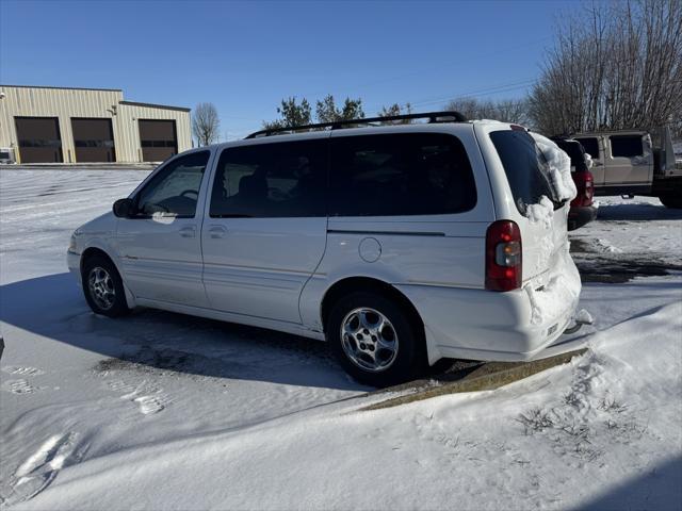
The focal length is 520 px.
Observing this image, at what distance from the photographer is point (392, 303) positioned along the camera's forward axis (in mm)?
3531

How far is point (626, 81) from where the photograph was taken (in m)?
19.2

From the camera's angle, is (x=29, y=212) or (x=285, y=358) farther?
(x=29, y=212)

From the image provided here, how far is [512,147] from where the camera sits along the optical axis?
3.49m

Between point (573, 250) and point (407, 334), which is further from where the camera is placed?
point (573, 250)

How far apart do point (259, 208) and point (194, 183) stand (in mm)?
918

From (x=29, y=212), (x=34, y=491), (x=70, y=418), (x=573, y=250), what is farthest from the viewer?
(x=29, y=212)

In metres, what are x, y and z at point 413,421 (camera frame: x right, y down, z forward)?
(0.44, 1.00, 3.12)

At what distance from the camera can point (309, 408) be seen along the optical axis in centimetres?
336

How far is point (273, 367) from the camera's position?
4137 millimetres

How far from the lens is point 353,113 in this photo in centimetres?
2466

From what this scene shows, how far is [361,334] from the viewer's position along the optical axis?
3.72 meters

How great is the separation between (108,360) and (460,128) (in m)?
3.43

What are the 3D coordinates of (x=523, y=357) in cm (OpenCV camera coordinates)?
(114, 63, 323)

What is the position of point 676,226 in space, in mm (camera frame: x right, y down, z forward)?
(6949, -608, 10742)

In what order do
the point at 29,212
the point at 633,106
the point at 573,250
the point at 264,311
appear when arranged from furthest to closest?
the point at 633,106, the point at 29,212, the point at 573,250, the point at 264,311

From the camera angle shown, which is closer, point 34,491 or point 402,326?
point 34,491

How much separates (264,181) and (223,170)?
1.70 feet

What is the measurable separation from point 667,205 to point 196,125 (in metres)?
73.3

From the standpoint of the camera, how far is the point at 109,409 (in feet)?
11.5

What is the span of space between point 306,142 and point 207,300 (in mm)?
1691

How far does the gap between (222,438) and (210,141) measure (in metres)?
76.9

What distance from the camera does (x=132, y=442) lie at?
3027 mm
